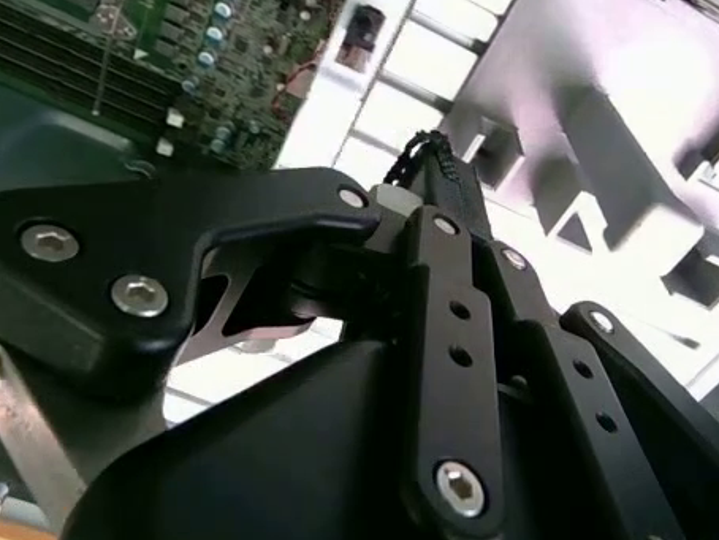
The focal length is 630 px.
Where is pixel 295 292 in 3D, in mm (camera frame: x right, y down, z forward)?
(-11, 4, 111)

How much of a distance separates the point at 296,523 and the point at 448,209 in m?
0.089

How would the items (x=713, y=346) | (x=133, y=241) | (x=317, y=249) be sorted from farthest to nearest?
(x=713, y=346), (x=317, y=249), (x=133, y=241)

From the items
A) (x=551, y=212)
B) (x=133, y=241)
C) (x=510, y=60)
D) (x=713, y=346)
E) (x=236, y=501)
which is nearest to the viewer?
(x=236, y=501)

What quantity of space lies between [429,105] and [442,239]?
273 mm

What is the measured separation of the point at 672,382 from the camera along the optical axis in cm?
10.8

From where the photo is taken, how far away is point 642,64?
33.8 centimetres

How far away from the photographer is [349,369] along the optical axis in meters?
0.084

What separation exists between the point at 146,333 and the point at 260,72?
29.9 centimetres

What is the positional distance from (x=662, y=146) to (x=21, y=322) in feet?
1.232

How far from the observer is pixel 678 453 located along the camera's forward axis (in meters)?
0.098

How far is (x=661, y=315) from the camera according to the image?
0.448 meters

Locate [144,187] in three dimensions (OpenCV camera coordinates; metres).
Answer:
(-0.032, -0.012, 0.094)

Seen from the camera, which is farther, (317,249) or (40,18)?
(40,18)

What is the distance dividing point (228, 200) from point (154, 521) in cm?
5.4

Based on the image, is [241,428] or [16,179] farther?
[16,179]

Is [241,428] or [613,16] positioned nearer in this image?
[241,428]

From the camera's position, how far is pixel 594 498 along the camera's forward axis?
74 millimetres

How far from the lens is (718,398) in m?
1.606

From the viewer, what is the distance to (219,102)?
0.359 meters

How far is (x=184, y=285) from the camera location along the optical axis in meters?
0.080

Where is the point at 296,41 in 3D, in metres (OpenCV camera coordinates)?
(-0.034, -0.124, 0.334)

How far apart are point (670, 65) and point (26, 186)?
35.1cm
